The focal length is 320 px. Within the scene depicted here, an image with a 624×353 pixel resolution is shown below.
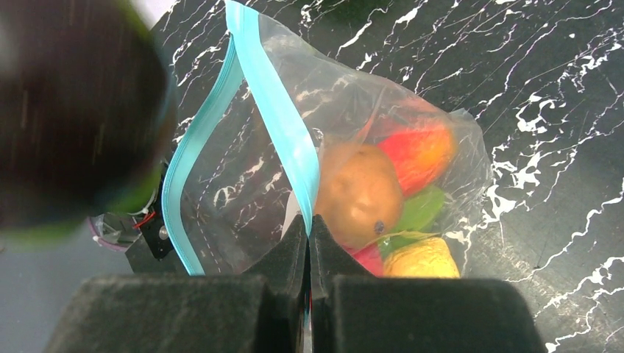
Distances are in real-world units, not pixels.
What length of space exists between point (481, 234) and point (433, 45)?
0.219 m

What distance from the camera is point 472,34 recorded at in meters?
0.354

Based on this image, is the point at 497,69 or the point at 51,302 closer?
the point at 497,69

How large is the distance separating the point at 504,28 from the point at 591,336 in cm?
30.4

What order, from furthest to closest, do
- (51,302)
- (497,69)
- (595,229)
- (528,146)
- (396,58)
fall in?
(51,302) > (396,58) > (497,69) > (528,146) > (595,229)

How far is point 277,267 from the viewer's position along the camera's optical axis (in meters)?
0.086

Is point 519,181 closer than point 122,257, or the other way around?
point 519,181

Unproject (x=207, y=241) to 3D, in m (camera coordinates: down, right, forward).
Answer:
(0.080, -0.135, 0.411)

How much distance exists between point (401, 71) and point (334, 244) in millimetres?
323

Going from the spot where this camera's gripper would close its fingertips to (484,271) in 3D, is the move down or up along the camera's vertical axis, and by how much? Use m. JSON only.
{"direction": "down", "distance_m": 0.066}

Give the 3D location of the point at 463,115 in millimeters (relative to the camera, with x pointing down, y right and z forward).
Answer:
(-68, 159, 336)

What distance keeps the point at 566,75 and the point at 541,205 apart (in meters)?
0.133

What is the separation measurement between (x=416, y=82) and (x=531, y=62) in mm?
114

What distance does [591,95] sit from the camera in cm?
29.7

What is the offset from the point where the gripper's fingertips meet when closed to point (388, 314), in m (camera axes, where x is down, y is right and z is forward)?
(-0.005, 0.010, -0.117)

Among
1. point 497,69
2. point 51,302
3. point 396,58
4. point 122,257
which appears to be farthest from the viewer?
point 51,302

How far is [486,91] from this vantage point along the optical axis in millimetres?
333

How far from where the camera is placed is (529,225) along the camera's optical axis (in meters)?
0.290

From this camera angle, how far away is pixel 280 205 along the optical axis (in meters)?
0.391

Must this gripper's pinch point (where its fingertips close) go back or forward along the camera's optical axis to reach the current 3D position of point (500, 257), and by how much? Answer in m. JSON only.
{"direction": "forward", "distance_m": 0.143}

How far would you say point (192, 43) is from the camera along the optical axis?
1.731 ft

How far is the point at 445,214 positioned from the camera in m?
0.318

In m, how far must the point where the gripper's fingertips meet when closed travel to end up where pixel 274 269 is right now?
0.065

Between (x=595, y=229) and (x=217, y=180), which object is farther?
(x=217, y=180)

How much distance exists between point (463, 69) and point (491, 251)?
19.6cm

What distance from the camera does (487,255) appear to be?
296 millimetres

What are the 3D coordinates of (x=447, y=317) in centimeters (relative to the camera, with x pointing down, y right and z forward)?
(1.4, 1.4, 3.2)
